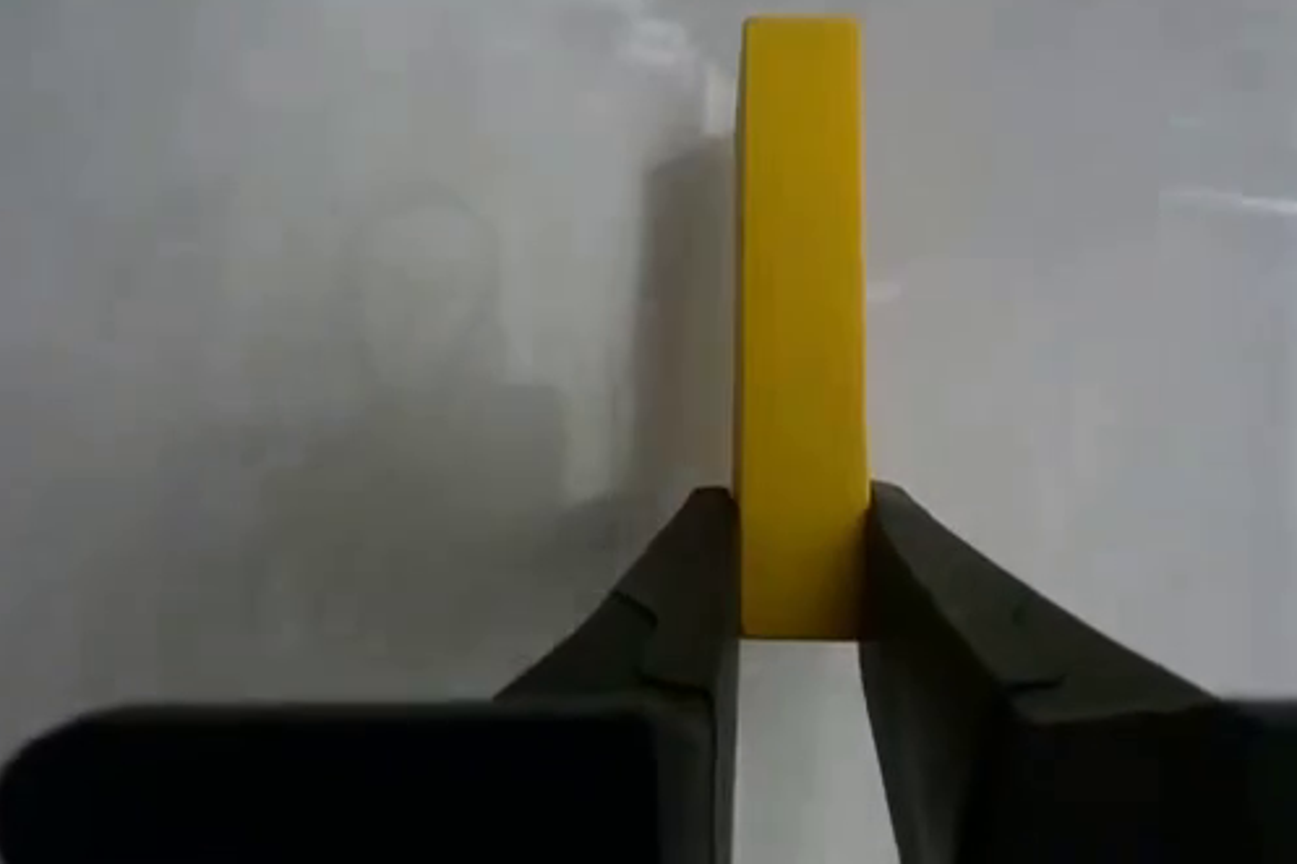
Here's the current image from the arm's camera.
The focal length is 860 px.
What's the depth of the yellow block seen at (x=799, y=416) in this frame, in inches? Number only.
3.9
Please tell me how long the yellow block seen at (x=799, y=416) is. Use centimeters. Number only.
7.7
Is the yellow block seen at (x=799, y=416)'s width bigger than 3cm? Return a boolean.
false
